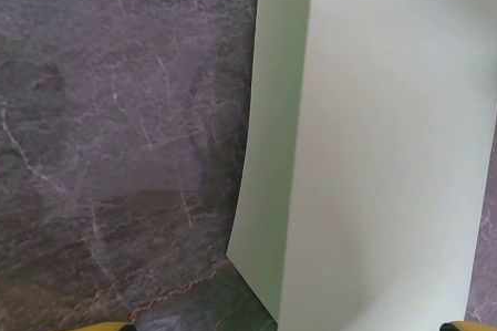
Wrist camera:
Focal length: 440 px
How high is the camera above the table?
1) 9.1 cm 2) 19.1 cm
1) 9.1 cm
